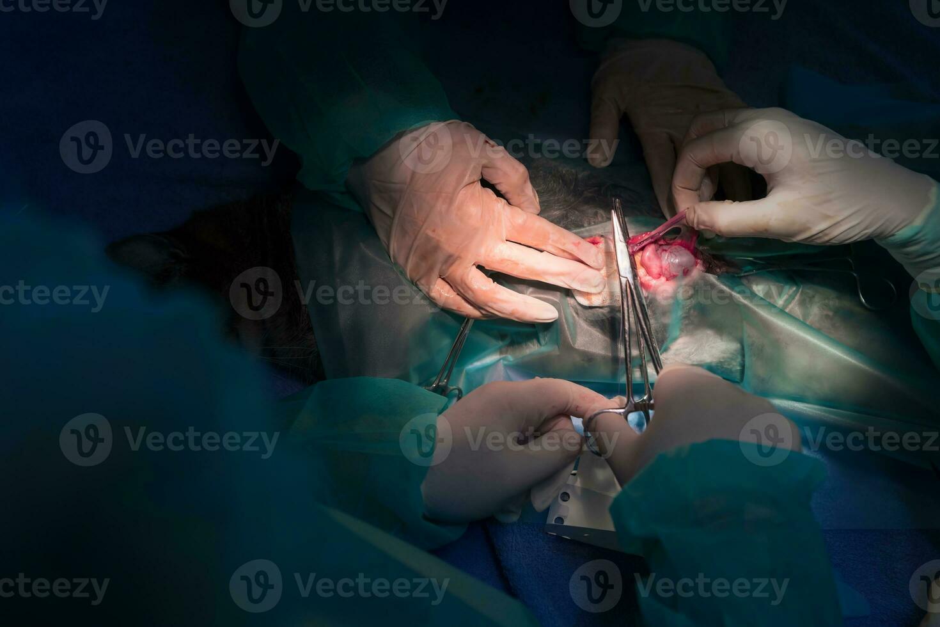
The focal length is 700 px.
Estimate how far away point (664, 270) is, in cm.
47.1
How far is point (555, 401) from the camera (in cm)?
43.3
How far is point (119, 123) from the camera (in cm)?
45.1
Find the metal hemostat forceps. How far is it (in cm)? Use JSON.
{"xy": [631, 330], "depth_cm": 45.9}
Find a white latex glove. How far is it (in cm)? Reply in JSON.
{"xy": [467, 222], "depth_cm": 46.6}
